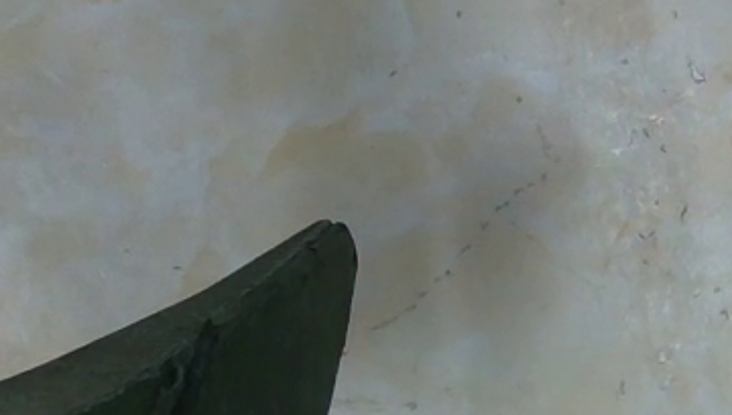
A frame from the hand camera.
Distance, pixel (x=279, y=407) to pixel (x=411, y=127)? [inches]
about 3.1 inches
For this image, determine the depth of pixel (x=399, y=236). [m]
about 0.190 meters
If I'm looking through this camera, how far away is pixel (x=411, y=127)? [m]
about 0.186 meters
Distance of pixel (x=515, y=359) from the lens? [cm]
about 19.7 centimeters
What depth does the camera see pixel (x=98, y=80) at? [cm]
about 17.9 centimeters
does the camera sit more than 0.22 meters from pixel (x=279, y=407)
no
